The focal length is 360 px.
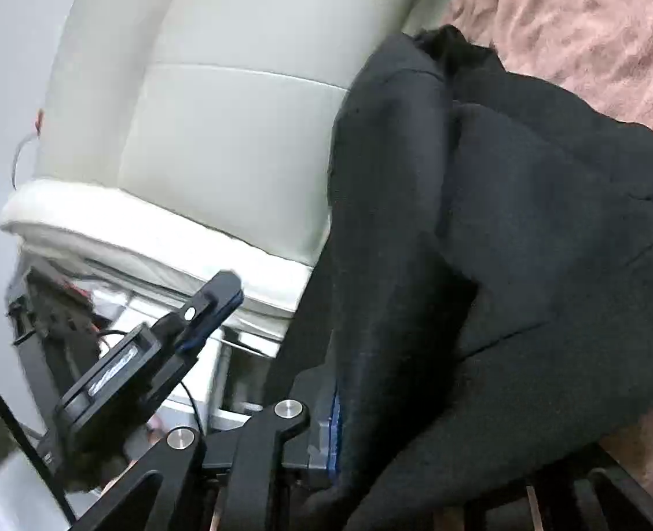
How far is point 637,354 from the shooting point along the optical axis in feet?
0.16

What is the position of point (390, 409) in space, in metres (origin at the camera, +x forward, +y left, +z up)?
(0.081, -0.014, -0.035)

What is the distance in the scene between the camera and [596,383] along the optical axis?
0.168 feet

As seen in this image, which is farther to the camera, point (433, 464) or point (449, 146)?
point (449, 146)

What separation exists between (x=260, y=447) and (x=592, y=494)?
0.239ft

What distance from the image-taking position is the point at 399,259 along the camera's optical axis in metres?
0.09

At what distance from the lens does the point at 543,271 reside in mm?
70

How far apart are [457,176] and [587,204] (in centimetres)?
3.6

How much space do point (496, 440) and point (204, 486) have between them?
6.6 cm

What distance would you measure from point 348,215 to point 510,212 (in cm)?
4.9

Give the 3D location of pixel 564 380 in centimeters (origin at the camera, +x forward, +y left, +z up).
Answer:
(5.6, -4.5, -2.3)

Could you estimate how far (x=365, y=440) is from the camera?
8.0cm

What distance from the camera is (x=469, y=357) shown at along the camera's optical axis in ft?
0.25

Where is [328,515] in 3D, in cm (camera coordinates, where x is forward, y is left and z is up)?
(8.1, 0.2, -6.7)

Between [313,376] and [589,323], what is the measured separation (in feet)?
0.24

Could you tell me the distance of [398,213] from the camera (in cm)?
9.2

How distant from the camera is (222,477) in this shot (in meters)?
0.07

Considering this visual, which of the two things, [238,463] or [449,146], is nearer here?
[238,463]

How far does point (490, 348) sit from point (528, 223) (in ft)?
0.10

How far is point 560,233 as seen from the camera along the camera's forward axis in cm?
7.1
